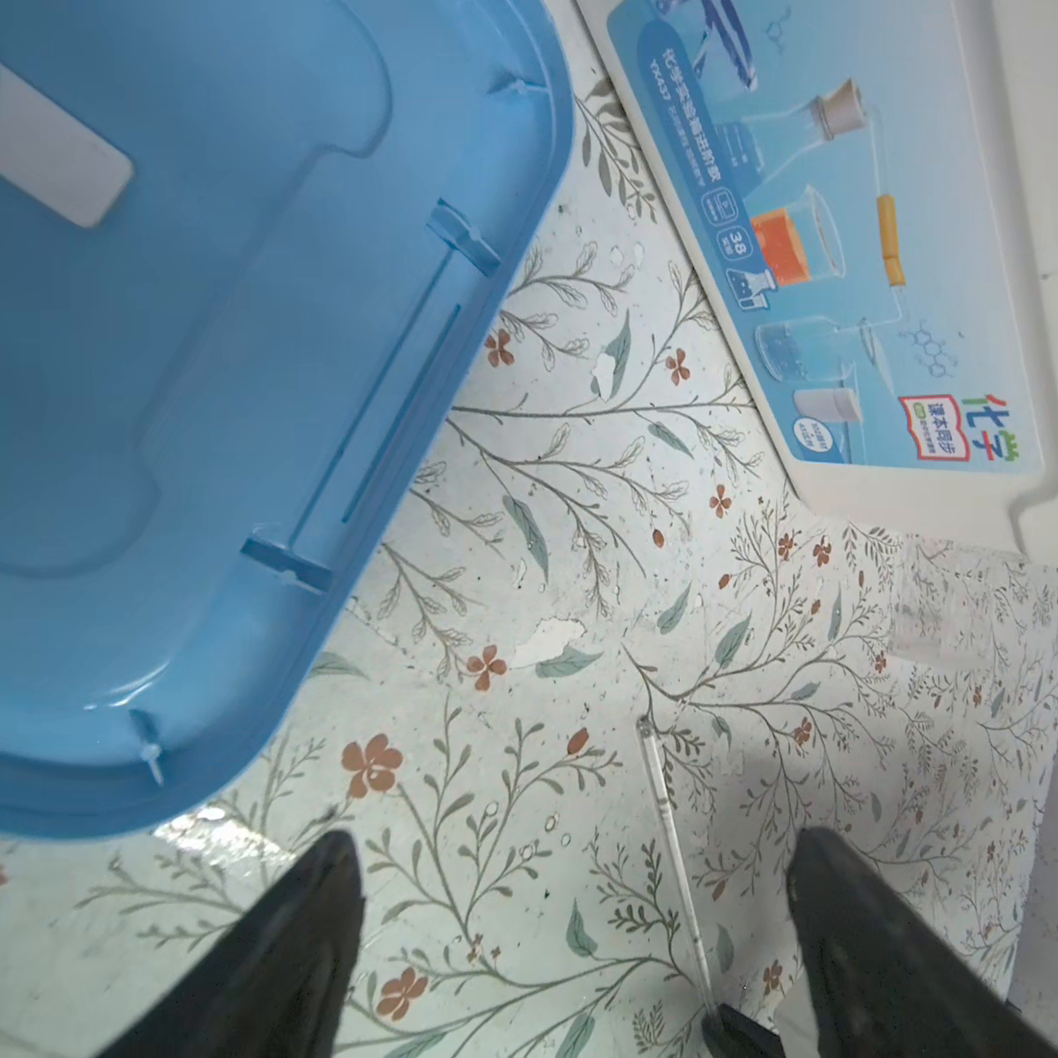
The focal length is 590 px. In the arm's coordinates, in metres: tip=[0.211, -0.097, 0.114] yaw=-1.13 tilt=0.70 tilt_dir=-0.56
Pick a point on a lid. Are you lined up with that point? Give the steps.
Lid: at (166, 229)
Going straight down, the gripper lands at: (367, 667)
Error right in the picture ≈ -0.044 m
Error up in the picture ≈ 0.110 m
Picture right, in the arm's axes = (cos(yaw), sin(yaw)) = (cos(-1.13), sin(-1.13)) = (0.427, -0.904)
Picture up, in the arm's axes = (-sin(yaw), cos(yaw)) = (0.904, 0.427)
Move = error right × picture right + error up × picture up = -0.044 × (0.427, -0.904) + 0.110 × (0.904, 0.427) = (0.081, 0.087) m
Target = tip + move = (0.211, -0.097) + (0.081, 0.087) = (0.292, -0.010) m
Distance to move = √(0.081² + 0.087²) = 0.119 m
Lined up (within 0.02 m)? 0.119 ≥ 0.02, so no
